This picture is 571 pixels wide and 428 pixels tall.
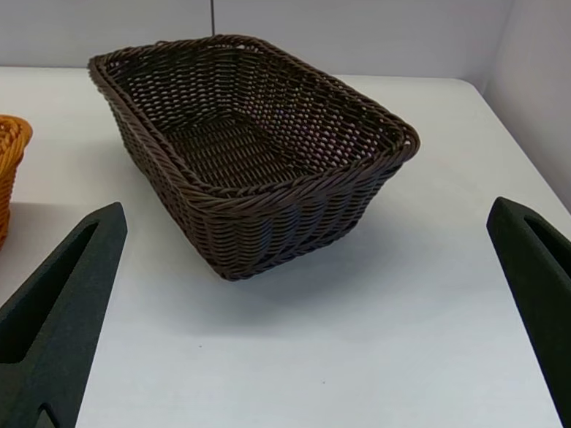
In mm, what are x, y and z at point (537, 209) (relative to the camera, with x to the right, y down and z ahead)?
(236, -4, 456)

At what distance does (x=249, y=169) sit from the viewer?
47.7cm

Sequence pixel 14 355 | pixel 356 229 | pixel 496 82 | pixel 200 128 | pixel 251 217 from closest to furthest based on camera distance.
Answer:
pixel 14 355, pixel 251 217, pixel 356 229, pixel 200 128, pixel 496 82

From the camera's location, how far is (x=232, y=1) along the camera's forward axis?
0.653m

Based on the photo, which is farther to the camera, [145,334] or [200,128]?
[200,128]

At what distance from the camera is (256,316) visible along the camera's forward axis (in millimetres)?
331

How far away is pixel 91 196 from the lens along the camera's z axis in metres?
0.441

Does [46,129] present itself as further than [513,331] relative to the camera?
Yes

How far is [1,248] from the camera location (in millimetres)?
374

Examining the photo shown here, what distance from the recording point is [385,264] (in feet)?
1.254

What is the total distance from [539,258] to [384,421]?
0.202 meters

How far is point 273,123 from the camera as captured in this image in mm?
516

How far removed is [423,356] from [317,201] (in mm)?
124

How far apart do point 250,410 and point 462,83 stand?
1.952 feet

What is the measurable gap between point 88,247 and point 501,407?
0.274m

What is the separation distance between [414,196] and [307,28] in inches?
13.32

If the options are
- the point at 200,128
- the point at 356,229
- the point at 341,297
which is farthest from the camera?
the point at 200,128

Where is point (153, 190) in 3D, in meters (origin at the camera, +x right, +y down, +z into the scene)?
(-0.128, -0.022, 0.452)

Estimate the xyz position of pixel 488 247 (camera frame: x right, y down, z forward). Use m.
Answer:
(0.171, 0.029, 0.405)

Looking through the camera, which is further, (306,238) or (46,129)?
(46,129)

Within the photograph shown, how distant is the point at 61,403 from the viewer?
3.18 inches

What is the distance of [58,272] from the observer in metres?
0.094

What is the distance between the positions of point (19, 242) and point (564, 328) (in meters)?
0.401
